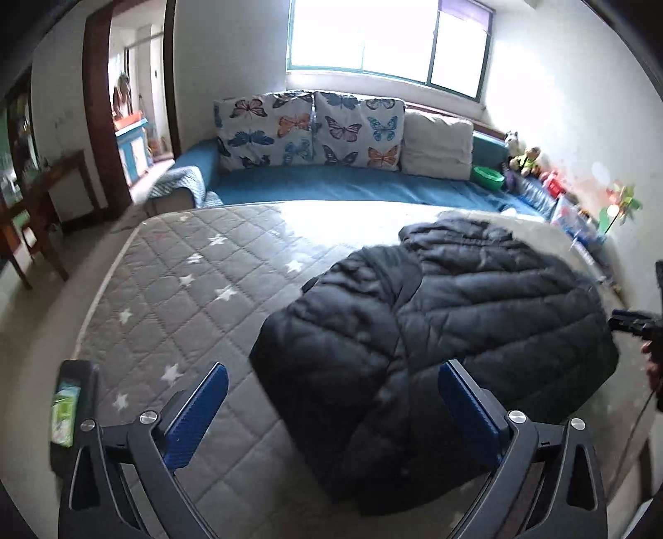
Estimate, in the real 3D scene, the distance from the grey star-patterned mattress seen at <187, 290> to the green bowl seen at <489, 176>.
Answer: 2296 mm
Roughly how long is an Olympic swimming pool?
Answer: 50 metres
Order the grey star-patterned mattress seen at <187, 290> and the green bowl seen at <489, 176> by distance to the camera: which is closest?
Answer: the grey star-patterned mattress
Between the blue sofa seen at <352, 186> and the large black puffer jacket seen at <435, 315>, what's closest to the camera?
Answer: the large black puffer jacket
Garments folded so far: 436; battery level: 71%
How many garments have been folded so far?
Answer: So far, 436 garments have been folded.
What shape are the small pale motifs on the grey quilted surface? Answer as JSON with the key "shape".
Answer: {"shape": "star"}
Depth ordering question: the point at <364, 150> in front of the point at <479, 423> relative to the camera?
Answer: no
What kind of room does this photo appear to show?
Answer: A room in a home
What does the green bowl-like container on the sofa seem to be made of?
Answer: It seems to be made of plastic.
